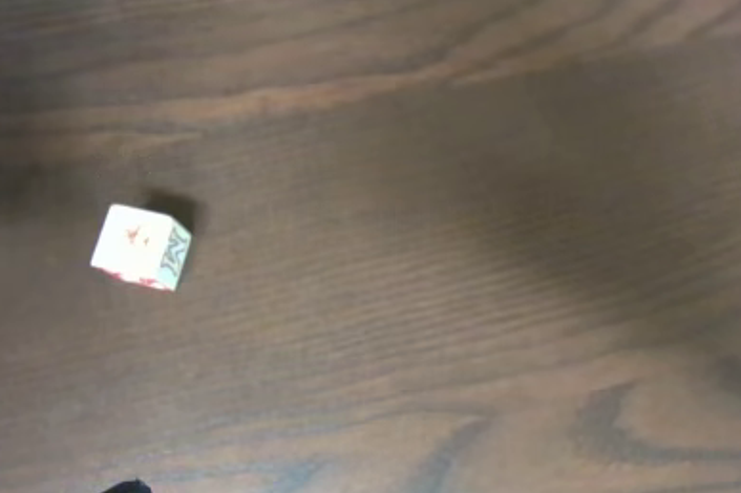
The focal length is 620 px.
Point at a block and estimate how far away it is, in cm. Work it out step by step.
Location: (140, 255)
Endpoints: (132, 281), (152, 213)
Apparent size = √((152 − 132)² + (281 − 213)²) = 71 px
True size ≈ 3.3 cm
Depth = focal length × true size / apparent size = 620 × 3.3 / 71 = 28.8 cm
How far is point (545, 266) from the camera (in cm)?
32.6
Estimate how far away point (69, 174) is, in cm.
31.8
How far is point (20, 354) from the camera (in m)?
0.298
